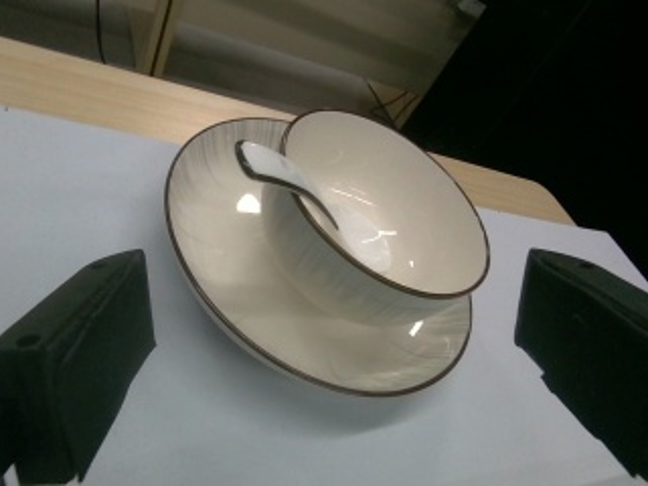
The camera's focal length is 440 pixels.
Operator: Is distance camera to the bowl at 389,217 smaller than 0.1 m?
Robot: No.
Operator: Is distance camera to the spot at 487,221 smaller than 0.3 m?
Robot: No.
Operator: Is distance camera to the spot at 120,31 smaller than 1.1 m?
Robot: No.
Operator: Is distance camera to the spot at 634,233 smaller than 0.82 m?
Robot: No.
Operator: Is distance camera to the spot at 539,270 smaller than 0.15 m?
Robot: Yes.
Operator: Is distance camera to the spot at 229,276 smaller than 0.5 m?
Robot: Yes.
